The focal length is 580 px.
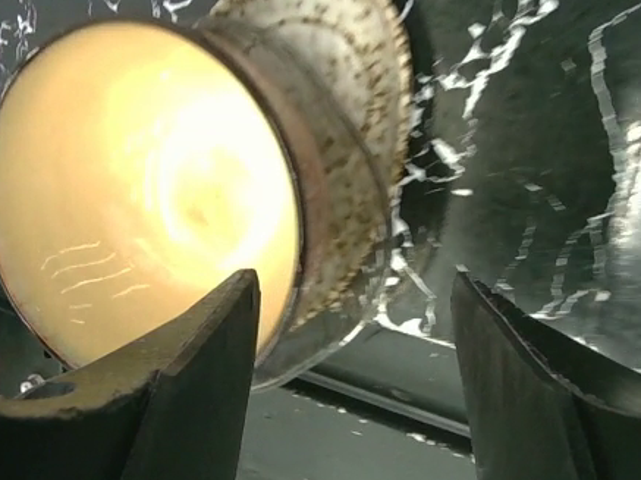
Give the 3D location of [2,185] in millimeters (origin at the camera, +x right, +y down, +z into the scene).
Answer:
(-116, -20, 217)

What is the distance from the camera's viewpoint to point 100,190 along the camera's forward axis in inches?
9.38

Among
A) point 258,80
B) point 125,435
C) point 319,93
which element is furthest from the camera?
point 319,93

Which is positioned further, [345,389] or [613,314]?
[345,389]

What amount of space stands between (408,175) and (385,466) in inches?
5.08

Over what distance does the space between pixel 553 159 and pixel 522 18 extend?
0.053 meters

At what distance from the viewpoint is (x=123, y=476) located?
0.225ft

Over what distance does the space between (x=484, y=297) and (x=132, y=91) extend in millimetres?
155

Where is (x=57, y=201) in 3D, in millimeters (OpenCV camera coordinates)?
(-102, -15, 231)

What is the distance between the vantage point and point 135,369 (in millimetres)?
87

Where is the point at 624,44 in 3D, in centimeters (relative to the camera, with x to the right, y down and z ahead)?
(10.7, -6.9, 19.1)

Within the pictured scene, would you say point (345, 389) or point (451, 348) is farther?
point (345, 389)

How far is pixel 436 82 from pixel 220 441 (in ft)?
0.525

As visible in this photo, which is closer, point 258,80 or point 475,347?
point 475,347

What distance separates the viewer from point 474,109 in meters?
0.216

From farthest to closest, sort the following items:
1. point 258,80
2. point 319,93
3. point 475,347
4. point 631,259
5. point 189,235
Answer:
point 189,235 > point 319,93 > point 631,259 > point 258,80 > point 475,347

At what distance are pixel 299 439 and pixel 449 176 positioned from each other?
0.141 meters

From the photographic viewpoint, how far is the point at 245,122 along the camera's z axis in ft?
0.766

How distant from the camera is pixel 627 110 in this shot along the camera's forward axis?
19.4 cm

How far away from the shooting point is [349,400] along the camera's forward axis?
265mm

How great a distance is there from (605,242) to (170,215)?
0.174 metres

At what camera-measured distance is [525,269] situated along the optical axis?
21.9cm

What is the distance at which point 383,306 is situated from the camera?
0.246 m
